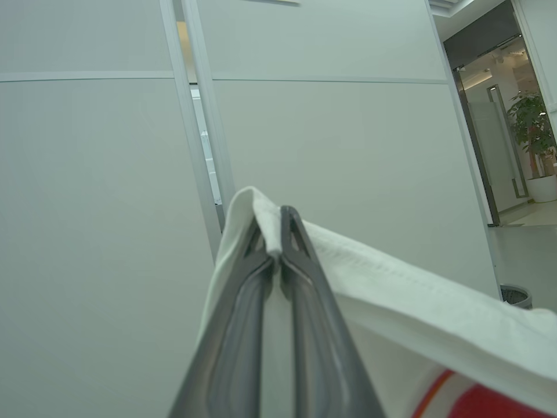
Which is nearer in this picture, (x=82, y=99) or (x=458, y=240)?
(x=82, y=99)

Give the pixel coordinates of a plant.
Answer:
[531, 133]

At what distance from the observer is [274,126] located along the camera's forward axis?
0.702 m

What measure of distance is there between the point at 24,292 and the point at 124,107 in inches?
14.82

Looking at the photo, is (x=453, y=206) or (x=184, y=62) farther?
(x=453, y=206)

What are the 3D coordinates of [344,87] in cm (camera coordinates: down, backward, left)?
(-35.0, -80.9, -19.3)

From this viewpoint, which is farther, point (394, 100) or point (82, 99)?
point (394, 100)

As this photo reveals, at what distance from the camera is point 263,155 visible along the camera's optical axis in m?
0.681

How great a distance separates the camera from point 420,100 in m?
0.908

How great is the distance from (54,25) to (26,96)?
0.522ft

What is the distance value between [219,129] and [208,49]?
0.200 meters

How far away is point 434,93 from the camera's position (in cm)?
93.3

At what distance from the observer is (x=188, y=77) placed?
2.035 feet

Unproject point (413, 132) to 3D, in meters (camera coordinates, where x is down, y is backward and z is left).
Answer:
(-0.242, -0.897, -0.427)

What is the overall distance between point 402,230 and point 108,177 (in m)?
0.787

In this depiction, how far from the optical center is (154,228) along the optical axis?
550mm

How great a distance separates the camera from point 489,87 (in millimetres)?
3725

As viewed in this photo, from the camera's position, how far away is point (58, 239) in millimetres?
472
